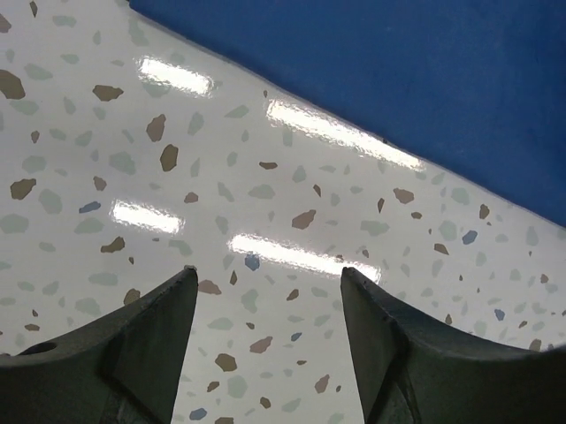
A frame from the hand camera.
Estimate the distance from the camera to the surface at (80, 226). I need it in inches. Roughly 10.1 inches.
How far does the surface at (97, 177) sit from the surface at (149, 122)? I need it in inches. Roughly 2.2 inches.
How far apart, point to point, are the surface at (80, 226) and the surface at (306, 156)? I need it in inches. Roughly 7.1 inches.
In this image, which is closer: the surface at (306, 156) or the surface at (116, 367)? The surface at (116, 367).
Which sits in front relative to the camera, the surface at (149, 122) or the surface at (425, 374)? The surface at (425, 374).
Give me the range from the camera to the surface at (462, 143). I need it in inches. Roughly 11.3 inches.
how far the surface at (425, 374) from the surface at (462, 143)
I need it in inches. Roughly 10.6 inches.
